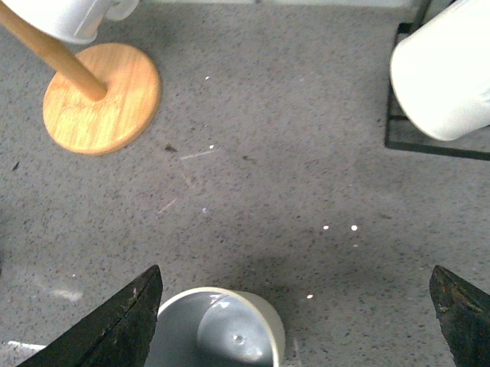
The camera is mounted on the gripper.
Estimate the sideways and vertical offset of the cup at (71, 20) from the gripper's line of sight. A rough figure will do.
left 14 cm; up 7 cm
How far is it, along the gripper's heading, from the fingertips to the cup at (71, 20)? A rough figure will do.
about 18 cm
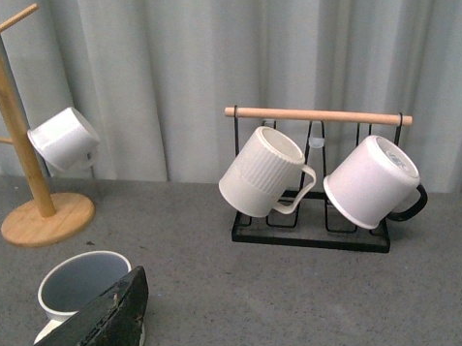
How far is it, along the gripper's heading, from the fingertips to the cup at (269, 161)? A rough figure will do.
about 35 cm
